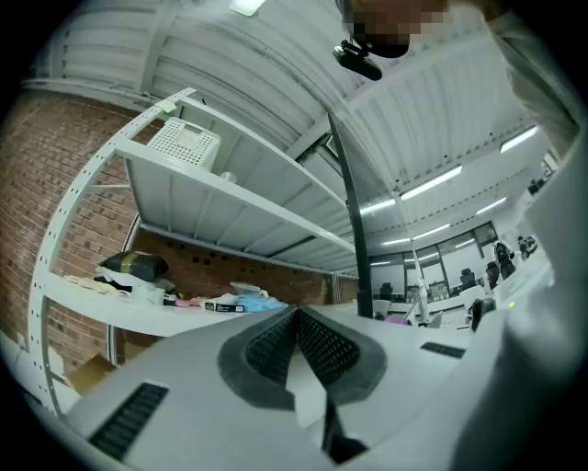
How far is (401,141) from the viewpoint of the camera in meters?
1.39

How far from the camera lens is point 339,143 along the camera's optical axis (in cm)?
32.8

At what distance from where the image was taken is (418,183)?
1.89m

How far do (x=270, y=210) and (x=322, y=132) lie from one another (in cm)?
133.2

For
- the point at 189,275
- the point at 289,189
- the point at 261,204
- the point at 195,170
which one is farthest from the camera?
the point at 289,189

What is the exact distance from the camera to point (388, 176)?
1.97 metres

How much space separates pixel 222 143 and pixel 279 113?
1.06 m

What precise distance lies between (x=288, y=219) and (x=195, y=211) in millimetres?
435

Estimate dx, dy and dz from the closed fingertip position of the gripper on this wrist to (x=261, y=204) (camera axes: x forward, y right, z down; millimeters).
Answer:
(397, -126, -174)

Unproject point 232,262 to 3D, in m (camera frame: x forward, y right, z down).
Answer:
(0.990, -0.451, 0.195)

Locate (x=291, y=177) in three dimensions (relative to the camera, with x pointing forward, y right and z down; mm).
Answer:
(913, -7, -413)

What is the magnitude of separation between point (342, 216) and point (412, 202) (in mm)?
2529

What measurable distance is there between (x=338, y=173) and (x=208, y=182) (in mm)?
1726

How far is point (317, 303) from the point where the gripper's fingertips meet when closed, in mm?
1578

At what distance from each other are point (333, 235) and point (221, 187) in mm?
653

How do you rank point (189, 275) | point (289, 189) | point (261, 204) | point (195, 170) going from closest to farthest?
point (195, 170), point (261, 204), point (189, 275), point (289, 189)

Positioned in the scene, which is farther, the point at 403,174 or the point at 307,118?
the point at 403,174

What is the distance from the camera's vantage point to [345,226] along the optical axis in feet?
5.02

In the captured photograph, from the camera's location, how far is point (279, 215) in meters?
0.56

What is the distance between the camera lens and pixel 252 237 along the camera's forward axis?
82.9 centimetres

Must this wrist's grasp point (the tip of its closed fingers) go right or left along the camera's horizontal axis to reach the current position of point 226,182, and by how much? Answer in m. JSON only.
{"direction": "left", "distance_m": 0.233}

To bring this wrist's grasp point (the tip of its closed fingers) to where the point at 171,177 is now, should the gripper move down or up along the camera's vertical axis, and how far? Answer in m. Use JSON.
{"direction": "up", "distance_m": 0.261}

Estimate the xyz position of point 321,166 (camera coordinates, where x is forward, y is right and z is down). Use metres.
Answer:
(1.568, 0.346, -0.864)

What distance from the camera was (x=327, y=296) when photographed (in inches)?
64.24

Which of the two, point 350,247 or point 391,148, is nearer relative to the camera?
point 350,247

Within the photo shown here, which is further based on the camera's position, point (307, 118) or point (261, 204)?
point (307, 118)

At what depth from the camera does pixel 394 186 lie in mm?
2146
